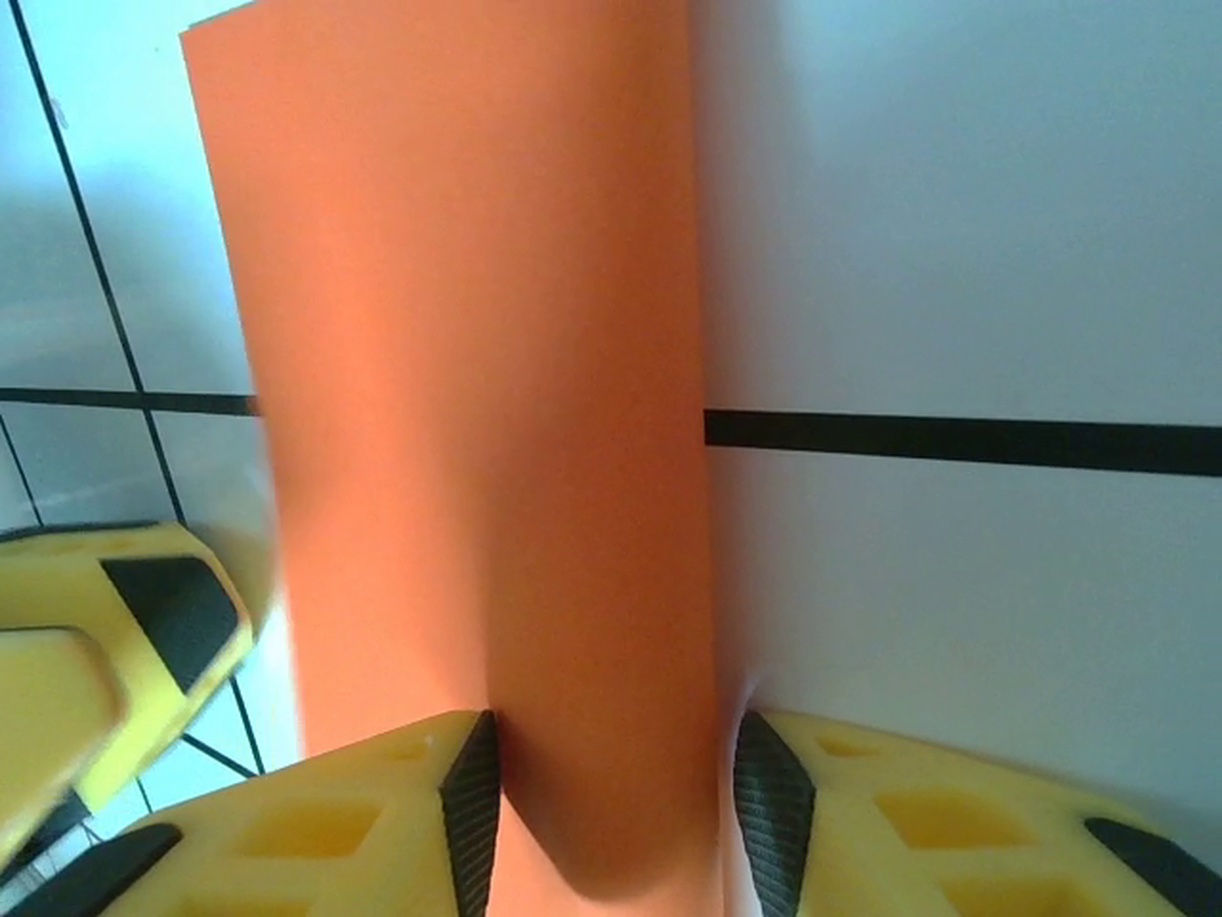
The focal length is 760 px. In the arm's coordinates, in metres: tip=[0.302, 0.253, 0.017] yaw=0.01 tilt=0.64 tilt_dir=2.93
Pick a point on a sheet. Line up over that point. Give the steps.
Sheet: pixel (478, 381)
Where the gripper would land: (627, 745)
Offset right in the picture ≈ -0.020 m
Offset up in the picture ≈ 0.044 m
Picture right, in the arm's axes = (cos(yaw), sin(yaw)) = (cos(0.01), sin(0.01)) = (1.000, 0.010)
Picture up, in the arm's axes = (-sin(yaw), cos(yaw)) = (-0.010, 1.000)
Move = offset right · picture right + offset up · picture up = -0.020 · (1.000, 0.010) + 0.044 · (-0.010, 1.000) = (-0.020, 0.044) m
Goal = tip + move = (0.302, 0.253) + (-0.020, 0.044) = (0.282, 0.297) m
Distance to move = √((-0.020)² + 0.044²) = 0.048 m
Already lined up (within 0.02 m)? 0.048 ≥ 0.02, so no
